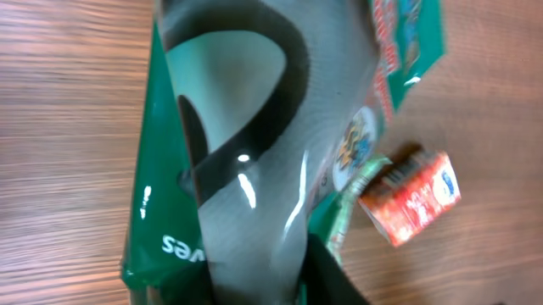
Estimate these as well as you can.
[request] i need the depth for the spot at pixel (53,85)
[reply] 5.3 in
[request] distance the spot at pixel (144,26) and the spot at pixel (394,81)
[reply] 6.3 in
[request] Work out how far the spot at pixel (36,115) is from the spot at pixel (482,133).
[reply] 12.8 in
[request] From where the camera sits, does the spot at pixel (517,216) lie nearer than the spot at pixel (36,115)? Yes or no?
[reply] no
